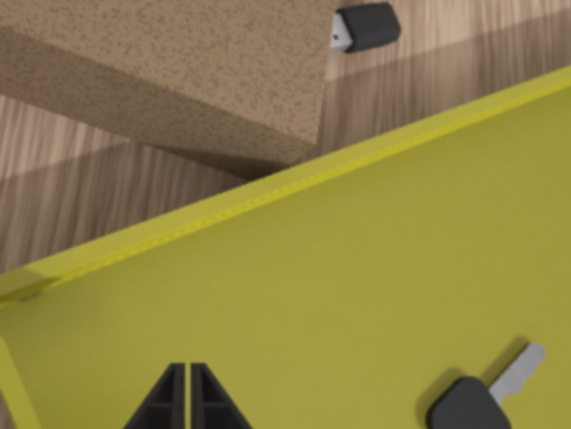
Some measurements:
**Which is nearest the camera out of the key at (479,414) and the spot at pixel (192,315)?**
It looks like the spot at pixel (192,315) is nearer.

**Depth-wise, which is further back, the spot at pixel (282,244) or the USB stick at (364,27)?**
The USB stick at (364,27) is deeper.

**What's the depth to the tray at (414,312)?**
Around 20.4 cm.

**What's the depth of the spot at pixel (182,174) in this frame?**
I'd estimate 18.3 cm.

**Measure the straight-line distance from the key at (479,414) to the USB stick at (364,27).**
It comes to 13.9 cm.

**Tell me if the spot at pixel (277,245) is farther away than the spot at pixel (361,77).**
no

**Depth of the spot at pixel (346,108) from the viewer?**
Estimated at 22.2 cm.

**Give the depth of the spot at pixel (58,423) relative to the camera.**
Approximately 14.0 cm.

